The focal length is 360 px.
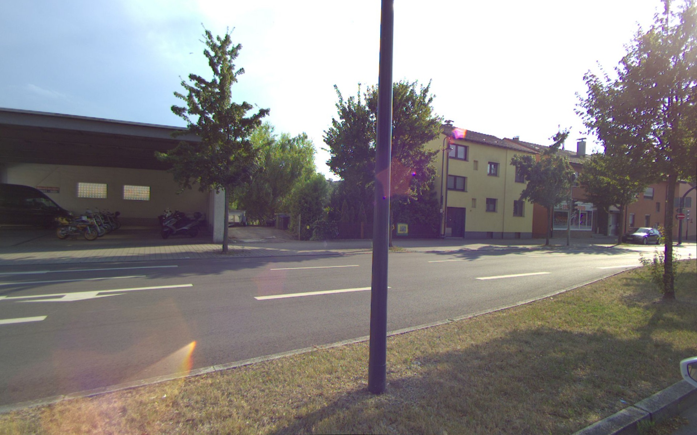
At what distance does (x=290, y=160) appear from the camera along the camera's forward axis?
91.9 feet

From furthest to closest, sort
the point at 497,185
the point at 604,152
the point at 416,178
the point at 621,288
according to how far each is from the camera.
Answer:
the point at 497,185, the point at 416,178, the point at 621,288, the point at 604,152

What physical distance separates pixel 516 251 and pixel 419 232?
942 cm

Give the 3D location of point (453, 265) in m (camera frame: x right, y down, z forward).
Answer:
(3.26, 1.40, 11.38)

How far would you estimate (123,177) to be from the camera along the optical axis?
31.8m

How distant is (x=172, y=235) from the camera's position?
1845cm

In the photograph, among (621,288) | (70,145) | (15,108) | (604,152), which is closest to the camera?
(604,152)

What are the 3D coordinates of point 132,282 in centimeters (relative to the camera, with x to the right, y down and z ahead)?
(-461, 126, 753)

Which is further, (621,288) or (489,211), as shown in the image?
(489,211)

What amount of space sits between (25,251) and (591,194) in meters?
36.2

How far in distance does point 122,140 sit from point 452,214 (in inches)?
839

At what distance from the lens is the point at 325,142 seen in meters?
17.4

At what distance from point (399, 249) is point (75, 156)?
22.7m

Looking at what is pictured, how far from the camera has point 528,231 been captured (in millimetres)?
34194

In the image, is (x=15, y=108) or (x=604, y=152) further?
(x=15, y=108)

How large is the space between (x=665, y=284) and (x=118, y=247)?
55.2ft

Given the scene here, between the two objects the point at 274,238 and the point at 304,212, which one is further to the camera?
the point at 304,212

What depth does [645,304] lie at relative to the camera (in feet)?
19.5

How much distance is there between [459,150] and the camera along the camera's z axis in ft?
88.5

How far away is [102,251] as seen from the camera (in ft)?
41.2

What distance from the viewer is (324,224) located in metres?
20.8

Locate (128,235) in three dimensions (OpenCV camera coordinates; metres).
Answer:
(-11.16, 0.76, 17.93)

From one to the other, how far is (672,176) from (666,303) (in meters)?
2.29
